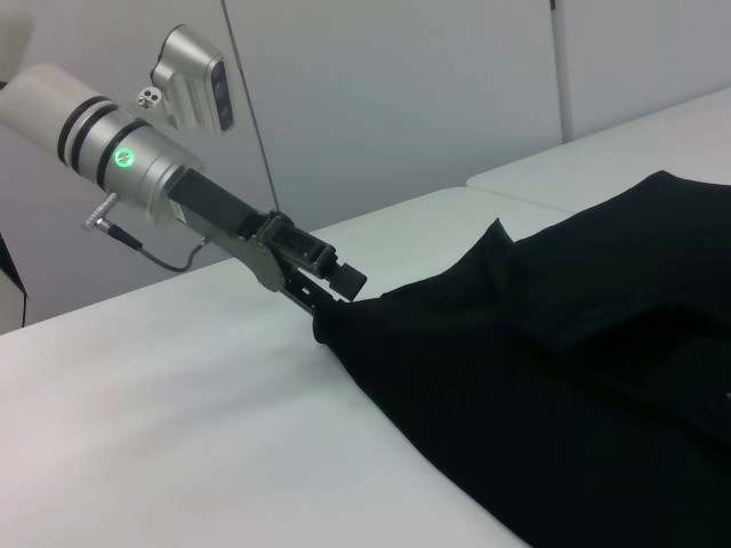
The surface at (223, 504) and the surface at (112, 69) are 540 mm apart.
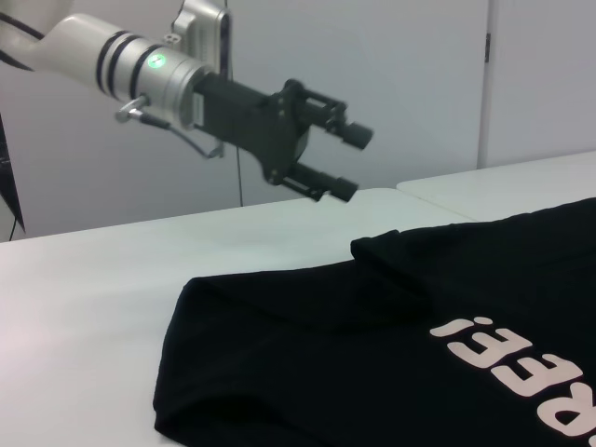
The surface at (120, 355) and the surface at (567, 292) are 369 mm apart.
